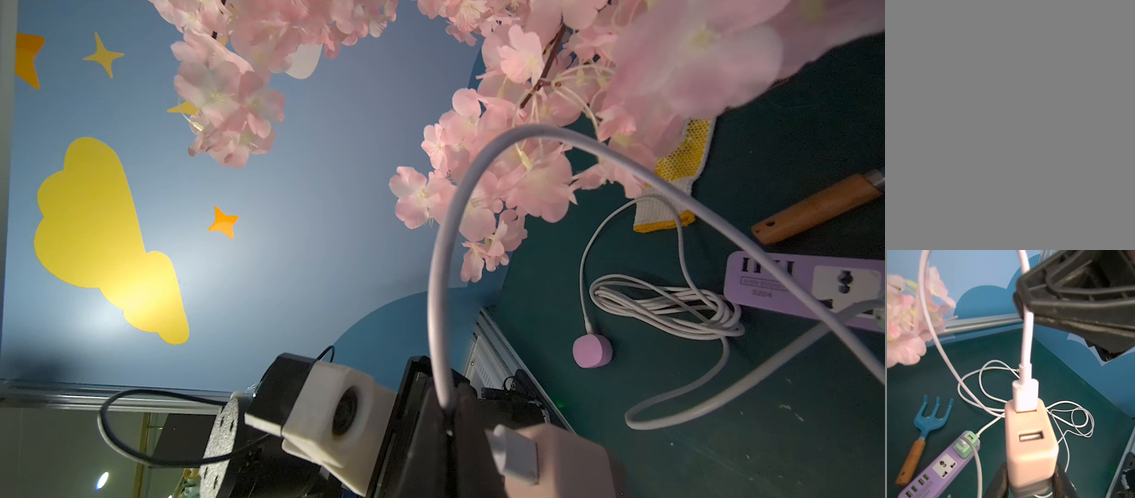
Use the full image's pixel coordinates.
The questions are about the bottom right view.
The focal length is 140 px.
Does aligning the hand with the green adapter at pixel [963, 451] involve moving right?
Answer:
Nope
How far is the green adapter at pixel [963, 451] in front of your fingers, counting only the direction they point? In inches, please.
Answer:
~5.3 inches
Estimate the left/right move needed to align the gripper with the blue hand rake at pixel [928, 421]. In inches, please.
Answer:
Left by 9.8 inches
what correction lines the end effector up with the pink charger block at pixel [1030, 443]? horizontal and vertical
In inches, please.
Answer:
Right by 0.0 inches / up by 1.2 inches
The purple power strip at pixel [937, 466] is the target. How far do I shift sideways and vertically to align? In inches, please.
Answer:
Left by 7.3 inches / down by 6.8 inches
How far into the scene is the pink charger block at pixel [1030, 443], counting from the camera? In inches, please.
Answer:
~2.8 inches
how far ahead of the gripper tips is the purple power strip at pixel [937, 466] along its axis
In inches, please.
Answer:
~4.6 inches
